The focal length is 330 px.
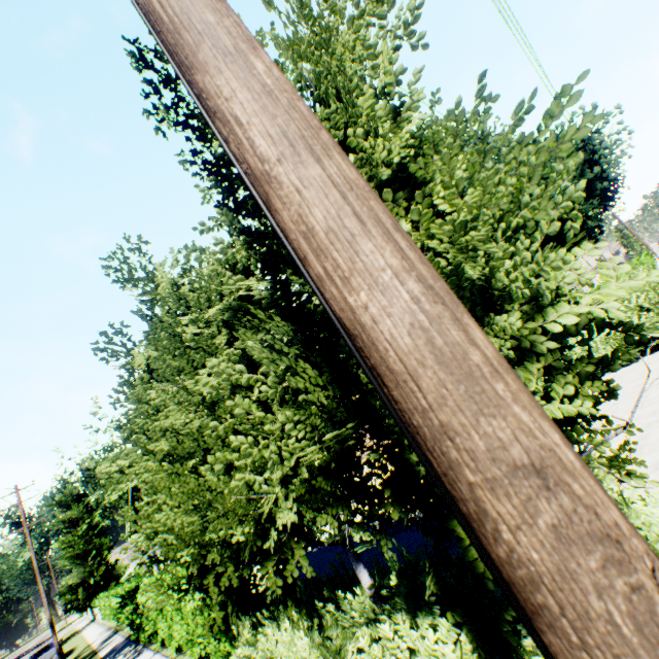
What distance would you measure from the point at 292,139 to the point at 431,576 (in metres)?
3.45

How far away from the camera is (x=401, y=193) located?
2.45m

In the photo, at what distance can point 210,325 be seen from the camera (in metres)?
4.13

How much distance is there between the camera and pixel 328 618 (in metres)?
4.49

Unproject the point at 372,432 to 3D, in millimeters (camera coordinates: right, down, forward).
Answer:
(292, 707, 2250)

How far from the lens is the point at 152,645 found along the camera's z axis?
1310 centimetres

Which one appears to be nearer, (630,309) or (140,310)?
(140,310)

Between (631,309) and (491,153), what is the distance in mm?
16433

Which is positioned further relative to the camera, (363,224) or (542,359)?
(542,359)

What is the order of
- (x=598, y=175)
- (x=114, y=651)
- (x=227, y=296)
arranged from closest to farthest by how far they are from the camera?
(x=227, y=296), (x=114, y=651), (x=598, y=175)

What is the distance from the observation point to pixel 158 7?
84cm

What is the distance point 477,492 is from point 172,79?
4.41 metres

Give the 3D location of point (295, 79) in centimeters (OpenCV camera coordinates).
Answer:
(-26, -191, 252)

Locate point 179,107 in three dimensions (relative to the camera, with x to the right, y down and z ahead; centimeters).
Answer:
(-169, -251, 372)

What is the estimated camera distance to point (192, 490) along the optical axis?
13.1 ft

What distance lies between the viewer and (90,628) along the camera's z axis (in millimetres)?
31609

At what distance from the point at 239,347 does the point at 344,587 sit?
396 cm

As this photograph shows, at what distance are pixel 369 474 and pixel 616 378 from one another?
12264mm

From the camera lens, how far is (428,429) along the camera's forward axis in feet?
1.73

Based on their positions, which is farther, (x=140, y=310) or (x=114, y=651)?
(x=114, y=651)

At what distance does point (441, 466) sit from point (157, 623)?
55.8 feet

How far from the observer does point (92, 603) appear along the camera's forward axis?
35969 millimetres

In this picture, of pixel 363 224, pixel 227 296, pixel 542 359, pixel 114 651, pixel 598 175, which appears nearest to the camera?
pixel 363 224
